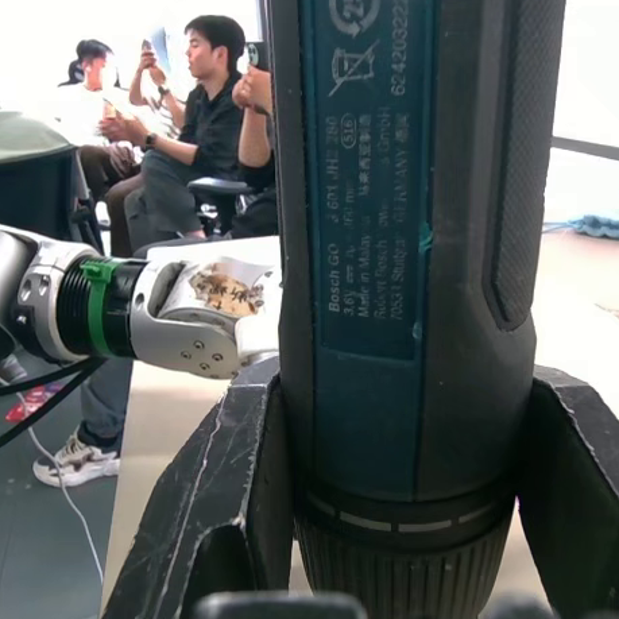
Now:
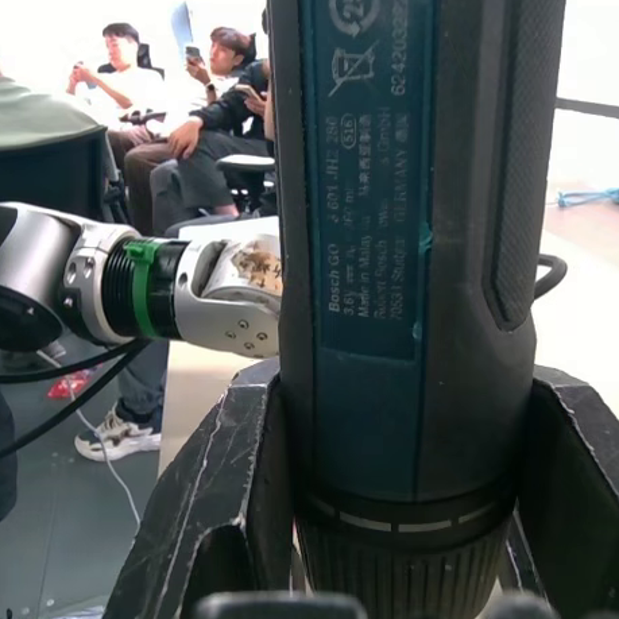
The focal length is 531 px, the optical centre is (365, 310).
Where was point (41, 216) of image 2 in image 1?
out of view
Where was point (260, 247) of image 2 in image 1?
[219, 269]
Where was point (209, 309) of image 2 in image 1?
[165, 329]
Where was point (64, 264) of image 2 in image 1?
[18, 282]
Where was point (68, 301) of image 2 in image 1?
[21, 318]
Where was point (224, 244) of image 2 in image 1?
[183, 266]
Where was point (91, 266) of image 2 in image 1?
[46, 284]
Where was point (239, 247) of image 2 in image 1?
[197, 269]
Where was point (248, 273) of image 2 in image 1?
[205, 295]
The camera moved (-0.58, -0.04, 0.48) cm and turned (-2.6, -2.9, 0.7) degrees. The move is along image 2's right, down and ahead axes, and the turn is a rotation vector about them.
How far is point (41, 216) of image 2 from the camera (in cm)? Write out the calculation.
In image 1: out of view, so can't triangulate
Estimated depth ≈ 28.8 cm
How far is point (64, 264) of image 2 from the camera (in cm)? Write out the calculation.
In image 1: (18, 282)
Lens distortion: too large to triangulate
Estimated depth ≈ 28.4 cm
